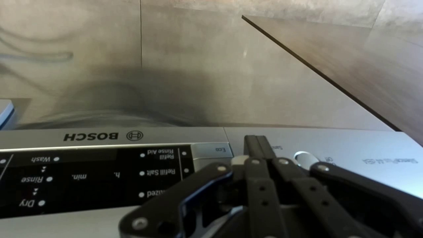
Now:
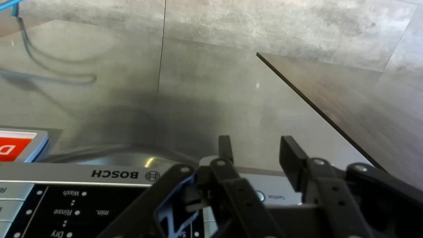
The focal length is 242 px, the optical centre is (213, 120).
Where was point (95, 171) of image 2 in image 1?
[68, 135]
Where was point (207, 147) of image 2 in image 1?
[195, 107]
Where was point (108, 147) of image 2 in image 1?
[84, 113]
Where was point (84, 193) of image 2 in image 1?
[56, 159]
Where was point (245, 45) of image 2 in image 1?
[229, 9]
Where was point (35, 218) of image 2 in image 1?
[0, 189]
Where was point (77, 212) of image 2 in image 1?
[49, 178]
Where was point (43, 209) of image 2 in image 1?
[7, 178]
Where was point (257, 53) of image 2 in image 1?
[243, 16]
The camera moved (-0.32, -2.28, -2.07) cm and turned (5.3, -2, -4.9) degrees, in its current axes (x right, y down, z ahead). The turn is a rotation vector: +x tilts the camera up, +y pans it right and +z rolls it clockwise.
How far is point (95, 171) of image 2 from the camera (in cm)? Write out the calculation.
Same point in image 1: (68, 135)
Lens distortion: small
Corrected for the turn = (68, 135) rotated by (-5.3, 2, 4.9) degrees = (77, 145)
Disparity in y = 145 - 171 = -26 px
Pixels from centre = 145 - 120 = 25 px
Depth = (focal length * move down - pixels from centre * move ahead) / disparity = (242 * (-2.28) - 25 * (-2.07)) / (-26) = (-551.76 - (-51.75)) / (-26) = -500.01 / (-26) = 19.2 cm
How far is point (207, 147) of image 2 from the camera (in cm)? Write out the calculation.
Same point in image 1: (195, 107)
Lens distortion: small
Corrected for the turn = (195, 107) rotated by (-5.3, 2, 4.9) degrees = (204, 128)
Disparity in y = 128 - 147 = -19 px
Pixels from centre = 128 - 120 = 8 px
Depth = (focal length * move down - pixels from centre * move ahead) / disparity = (242 * (-2.28) - 8 * (-2.07)) / (-19) = (-551.76 - (-16.56)) / (-19) = -535.2 / (-19) = 28.2 cm
